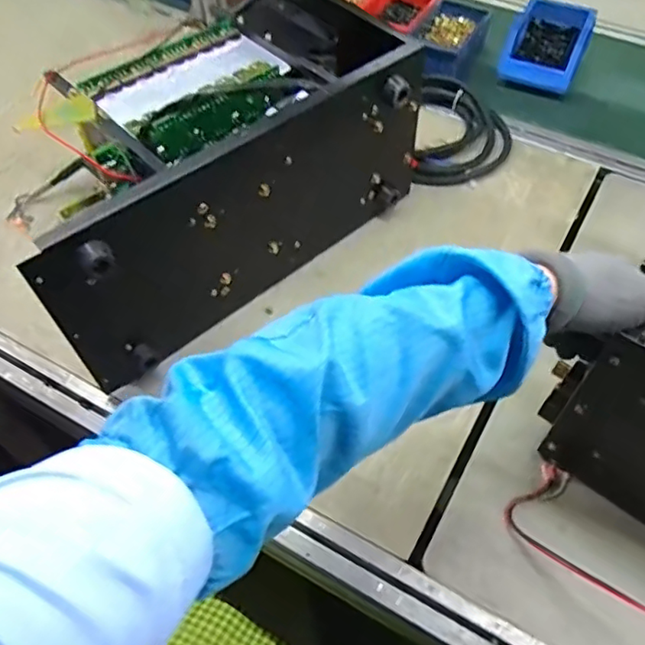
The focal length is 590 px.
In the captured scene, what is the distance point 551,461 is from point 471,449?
7.4 cm

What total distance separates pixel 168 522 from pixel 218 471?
0.102 feet

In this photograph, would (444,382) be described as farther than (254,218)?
No

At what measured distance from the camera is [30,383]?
635 mm

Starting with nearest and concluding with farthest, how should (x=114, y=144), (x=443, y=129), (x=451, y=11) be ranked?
(x=114, y=144)
(x=443, y=129)
(x=451, y=11)

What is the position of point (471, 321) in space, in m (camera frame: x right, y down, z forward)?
(0.090, 0.000, 0.350)

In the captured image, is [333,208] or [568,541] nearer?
[568,541]

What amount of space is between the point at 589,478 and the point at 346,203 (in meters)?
0.394

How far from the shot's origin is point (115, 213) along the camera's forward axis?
1.564 ft

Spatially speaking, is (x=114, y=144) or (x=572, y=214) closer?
(x=114, y=144)

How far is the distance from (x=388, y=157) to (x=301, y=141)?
0.153m

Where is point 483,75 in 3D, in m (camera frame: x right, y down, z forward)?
(0.255, -0.388, 0.929)

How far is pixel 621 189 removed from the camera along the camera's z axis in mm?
770

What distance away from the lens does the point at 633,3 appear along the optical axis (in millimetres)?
1076

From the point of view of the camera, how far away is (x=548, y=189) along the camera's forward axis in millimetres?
772

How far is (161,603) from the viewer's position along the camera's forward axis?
0.234 m

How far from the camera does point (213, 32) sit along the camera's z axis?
27.64 inches

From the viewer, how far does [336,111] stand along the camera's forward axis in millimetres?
583

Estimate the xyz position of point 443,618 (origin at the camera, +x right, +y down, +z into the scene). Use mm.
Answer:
(101, 246, 471)

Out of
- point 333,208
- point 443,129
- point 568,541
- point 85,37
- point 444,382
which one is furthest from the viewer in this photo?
point 85,37

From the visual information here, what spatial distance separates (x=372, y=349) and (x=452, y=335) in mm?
48

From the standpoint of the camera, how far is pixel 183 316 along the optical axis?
610mm

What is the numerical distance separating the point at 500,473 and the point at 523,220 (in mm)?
347
